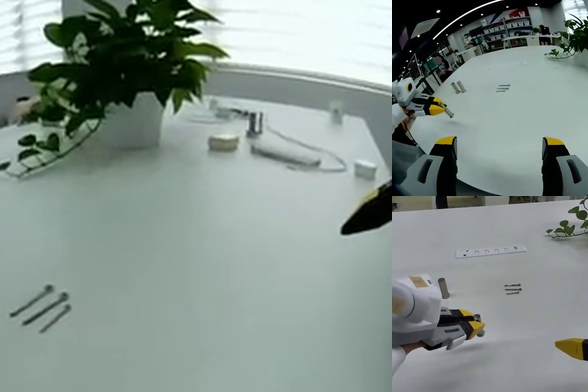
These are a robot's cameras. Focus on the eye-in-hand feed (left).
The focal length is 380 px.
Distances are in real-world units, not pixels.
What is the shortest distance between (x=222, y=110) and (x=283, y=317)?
1101mm

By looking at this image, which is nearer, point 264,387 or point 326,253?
point 264,387

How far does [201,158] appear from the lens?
0.773m

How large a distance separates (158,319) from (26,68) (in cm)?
338.1

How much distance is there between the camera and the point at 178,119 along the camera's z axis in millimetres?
1230

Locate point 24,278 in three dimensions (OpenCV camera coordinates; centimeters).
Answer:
(-17.1, 7.7, 34.4)

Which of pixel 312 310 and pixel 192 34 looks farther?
pixel 192 34

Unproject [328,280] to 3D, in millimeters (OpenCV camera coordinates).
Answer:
(138, 81, 369)

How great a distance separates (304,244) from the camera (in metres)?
0.440

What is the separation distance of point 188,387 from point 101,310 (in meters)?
0.111

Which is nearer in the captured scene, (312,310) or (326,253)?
(312,310)

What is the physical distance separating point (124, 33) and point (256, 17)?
5.859ft

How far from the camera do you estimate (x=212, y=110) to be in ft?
4.715

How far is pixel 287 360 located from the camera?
0.259 m

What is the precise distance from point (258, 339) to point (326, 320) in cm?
7.1

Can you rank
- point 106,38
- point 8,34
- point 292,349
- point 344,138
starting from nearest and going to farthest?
point 292,349 → point 106,38 → point 344,138 → point 8,34

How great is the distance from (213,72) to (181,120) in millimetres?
1381

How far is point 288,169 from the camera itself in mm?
748

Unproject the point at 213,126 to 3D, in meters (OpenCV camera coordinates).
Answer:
(0.055, -0.209, 1.121)

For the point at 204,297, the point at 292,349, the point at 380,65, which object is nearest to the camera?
the point at 292,349

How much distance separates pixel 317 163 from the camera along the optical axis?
790 millimetres

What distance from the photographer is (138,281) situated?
1.145ft

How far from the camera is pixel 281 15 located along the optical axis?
2191mm
